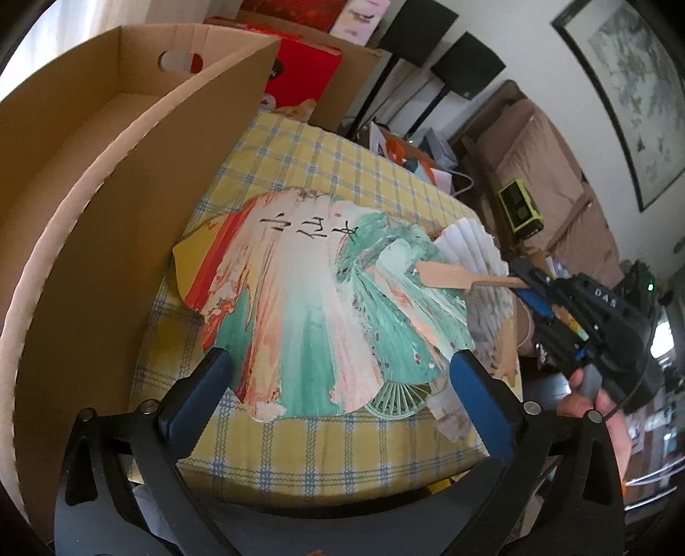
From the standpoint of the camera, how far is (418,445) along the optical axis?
17.8 cm

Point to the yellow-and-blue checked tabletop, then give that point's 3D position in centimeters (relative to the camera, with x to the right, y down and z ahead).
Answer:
(326, 158), at (-1.8, -14.0, 29.3)

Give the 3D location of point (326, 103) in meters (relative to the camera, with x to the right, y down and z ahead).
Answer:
(-0.036, -0.451, 0.582)

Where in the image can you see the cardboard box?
[107,205]

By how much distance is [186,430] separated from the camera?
6.5cm

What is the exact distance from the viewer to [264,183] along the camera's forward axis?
0.232 metres

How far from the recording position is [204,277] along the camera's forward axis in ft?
0.493

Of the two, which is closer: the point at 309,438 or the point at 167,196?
the point at 167,196

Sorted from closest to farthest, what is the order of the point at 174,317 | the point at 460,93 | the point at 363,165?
the point at 174,317 → the point at 363,165 → the point at 460,93

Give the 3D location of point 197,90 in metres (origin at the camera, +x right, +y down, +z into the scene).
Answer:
(-0.079, -0.102, 0.102)

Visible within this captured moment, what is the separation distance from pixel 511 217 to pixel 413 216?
434mm

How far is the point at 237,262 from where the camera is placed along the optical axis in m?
0.158

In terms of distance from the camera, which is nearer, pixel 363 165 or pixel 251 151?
pixel 251 151

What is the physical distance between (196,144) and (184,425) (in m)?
0.164

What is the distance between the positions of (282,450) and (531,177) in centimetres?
107.6

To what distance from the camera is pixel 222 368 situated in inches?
3.87

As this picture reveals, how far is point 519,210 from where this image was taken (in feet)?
1.803

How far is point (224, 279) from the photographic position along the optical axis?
0.493ft

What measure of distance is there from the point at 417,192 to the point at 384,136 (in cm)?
44.9
